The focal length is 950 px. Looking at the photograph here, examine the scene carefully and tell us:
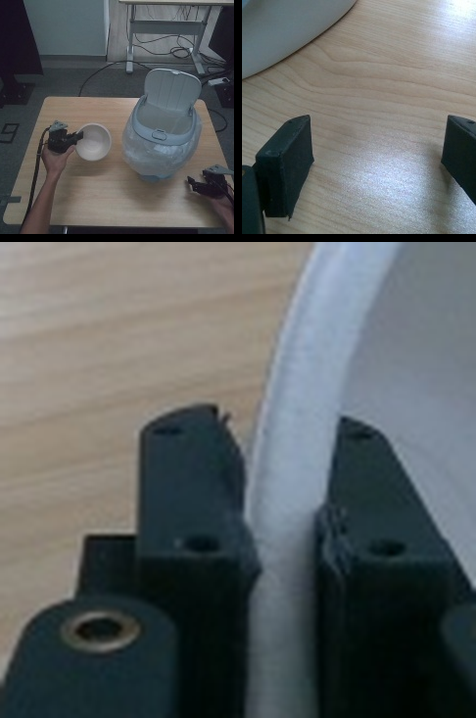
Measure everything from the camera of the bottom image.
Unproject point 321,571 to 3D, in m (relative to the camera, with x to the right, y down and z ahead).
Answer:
(0.008, 0.009, 0.091)

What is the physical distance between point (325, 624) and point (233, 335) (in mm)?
242

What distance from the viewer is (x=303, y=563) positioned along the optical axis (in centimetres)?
9.3

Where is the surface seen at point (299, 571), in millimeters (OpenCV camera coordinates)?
(6, 9, 93)

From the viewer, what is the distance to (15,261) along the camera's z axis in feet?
1.052

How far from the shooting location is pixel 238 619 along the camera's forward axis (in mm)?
85

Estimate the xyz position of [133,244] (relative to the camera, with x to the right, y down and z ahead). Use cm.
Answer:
(-3.8, -8.5, 34.5)

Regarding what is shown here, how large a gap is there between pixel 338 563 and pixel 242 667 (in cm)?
1.3

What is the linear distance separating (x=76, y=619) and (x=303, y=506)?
2.8 centimetres

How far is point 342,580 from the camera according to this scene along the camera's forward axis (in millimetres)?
84

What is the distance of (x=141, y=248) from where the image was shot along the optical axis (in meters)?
0.344

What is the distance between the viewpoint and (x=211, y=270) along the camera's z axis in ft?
1.135

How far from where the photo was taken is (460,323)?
175 millimetres

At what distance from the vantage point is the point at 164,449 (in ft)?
0.365

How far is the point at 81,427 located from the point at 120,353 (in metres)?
0.037

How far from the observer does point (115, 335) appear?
30.8 cm

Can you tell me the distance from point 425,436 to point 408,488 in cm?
9.0
